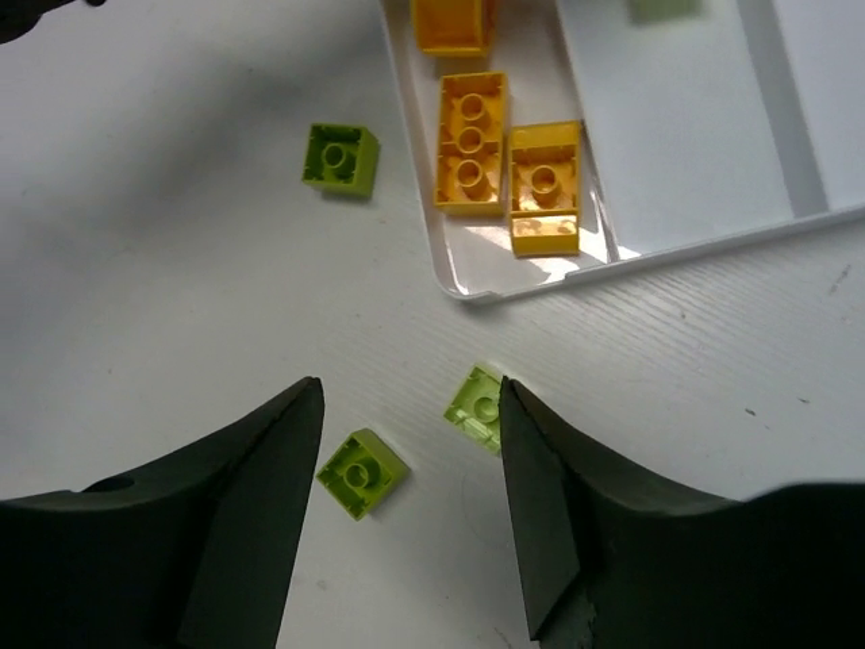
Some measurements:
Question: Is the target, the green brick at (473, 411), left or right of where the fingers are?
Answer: Right

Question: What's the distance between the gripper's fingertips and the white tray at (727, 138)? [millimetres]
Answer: 199 millimetres

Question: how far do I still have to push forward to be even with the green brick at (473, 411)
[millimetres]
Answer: 47 millimetres

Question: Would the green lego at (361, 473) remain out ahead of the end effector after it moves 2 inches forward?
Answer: No

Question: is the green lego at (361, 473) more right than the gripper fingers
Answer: No

